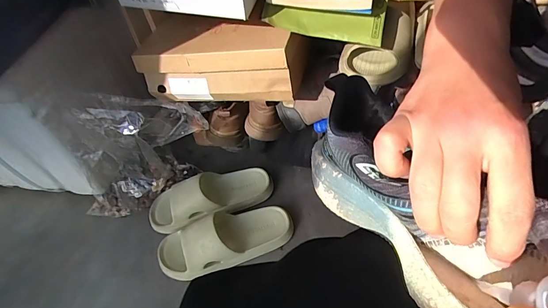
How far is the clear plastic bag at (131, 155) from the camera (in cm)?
64.7
